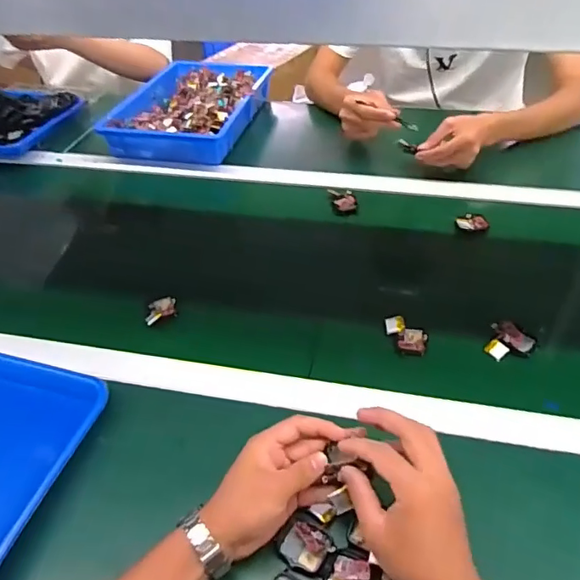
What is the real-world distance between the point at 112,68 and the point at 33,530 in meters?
0.93

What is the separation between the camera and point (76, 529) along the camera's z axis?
489 millimetres

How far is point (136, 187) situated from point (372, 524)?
1.03 metres

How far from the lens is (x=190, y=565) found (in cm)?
39.2

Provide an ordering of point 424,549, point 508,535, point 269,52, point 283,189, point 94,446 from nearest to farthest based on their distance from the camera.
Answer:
point 424,549, point 94,446, point 508,535, point 283,189, point 269,52

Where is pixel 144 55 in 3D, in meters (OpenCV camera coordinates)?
(-0.316, -0.512, 1.106)

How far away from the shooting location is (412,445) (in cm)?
39.4

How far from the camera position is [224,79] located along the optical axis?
3.495 feet

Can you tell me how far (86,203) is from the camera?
1186 mm

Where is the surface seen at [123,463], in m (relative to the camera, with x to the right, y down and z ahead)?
(-0.170, 0.177, 0.526)

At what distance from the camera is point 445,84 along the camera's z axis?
3.483 ft

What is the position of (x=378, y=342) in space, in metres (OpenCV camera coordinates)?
(0.106, 0.063, 0.604)

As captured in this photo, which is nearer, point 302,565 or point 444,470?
point 444,470

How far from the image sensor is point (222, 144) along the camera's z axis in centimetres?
88.5

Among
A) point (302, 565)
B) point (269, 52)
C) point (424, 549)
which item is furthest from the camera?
point (269, 52)

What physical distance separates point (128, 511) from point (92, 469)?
6.0cm

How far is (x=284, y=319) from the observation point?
0.64 metres

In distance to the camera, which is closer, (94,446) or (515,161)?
(94,446)

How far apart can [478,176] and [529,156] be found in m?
0.11

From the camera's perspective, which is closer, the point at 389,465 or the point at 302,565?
the point at 389,465

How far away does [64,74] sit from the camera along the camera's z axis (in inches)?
47.29

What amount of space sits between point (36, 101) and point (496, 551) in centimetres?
111.1

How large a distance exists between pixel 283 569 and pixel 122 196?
1.00 metres
